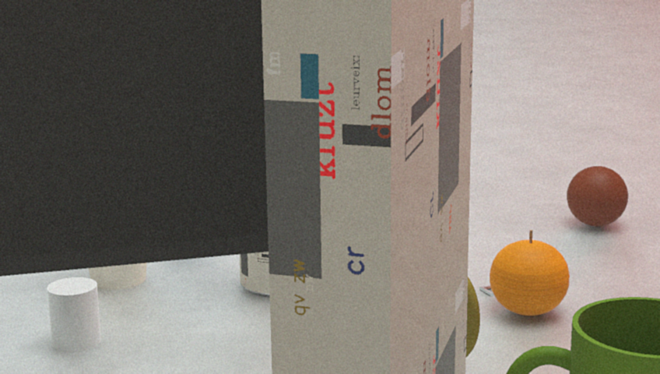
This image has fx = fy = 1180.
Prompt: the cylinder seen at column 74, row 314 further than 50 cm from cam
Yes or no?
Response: Yes.

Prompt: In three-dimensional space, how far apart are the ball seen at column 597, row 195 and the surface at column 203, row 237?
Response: Around 50.9 cm.

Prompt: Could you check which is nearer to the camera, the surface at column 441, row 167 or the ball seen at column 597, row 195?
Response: The surface at column 441, row 167.

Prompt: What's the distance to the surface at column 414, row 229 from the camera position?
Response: Around 54.4 cm.

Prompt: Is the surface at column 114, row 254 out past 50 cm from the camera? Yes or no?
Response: Yes.

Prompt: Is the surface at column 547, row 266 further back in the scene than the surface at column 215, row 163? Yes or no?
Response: Yes.

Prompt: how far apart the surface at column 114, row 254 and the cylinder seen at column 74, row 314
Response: Around 18.9 cm.

